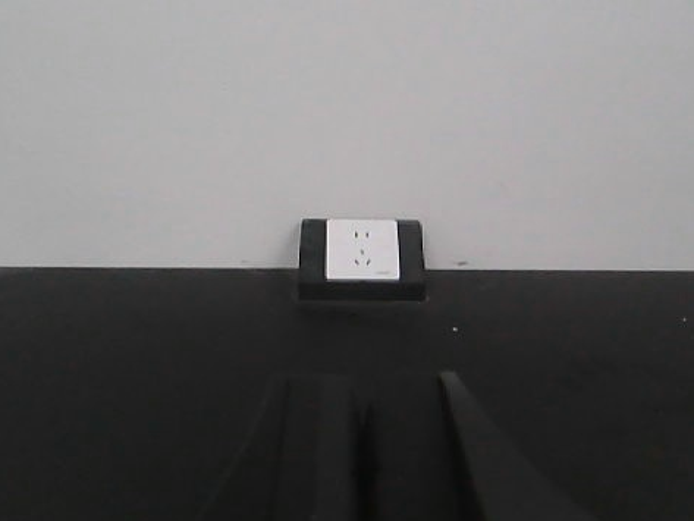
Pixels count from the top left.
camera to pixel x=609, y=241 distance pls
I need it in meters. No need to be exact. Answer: Approximately 0.89 meters.
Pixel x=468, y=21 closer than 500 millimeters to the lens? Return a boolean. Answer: False
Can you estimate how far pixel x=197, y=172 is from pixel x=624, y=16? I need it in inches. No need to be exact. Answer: Approximately 20 inches.
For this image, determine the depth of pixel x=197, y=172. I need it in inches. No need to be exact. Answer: Approximately 33 inches.
